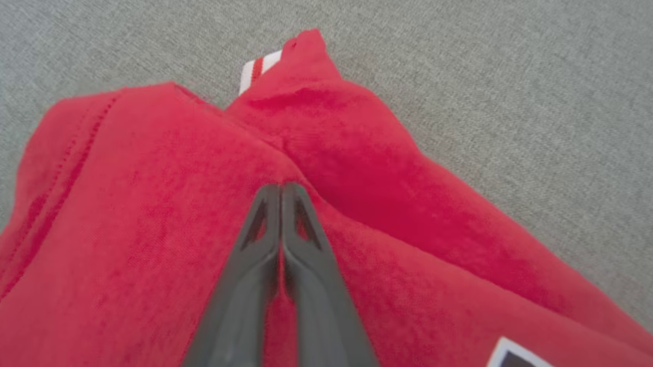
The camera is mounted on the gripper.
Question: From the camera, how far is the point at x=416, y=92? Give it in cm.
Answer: 14.4 cm

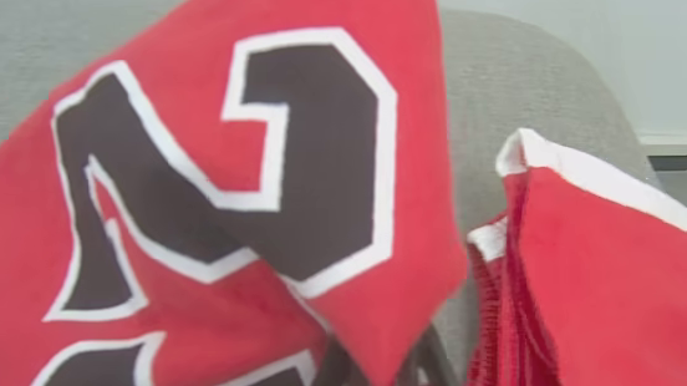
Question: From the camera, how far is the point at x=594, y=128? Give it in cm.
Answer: 33.1 cm

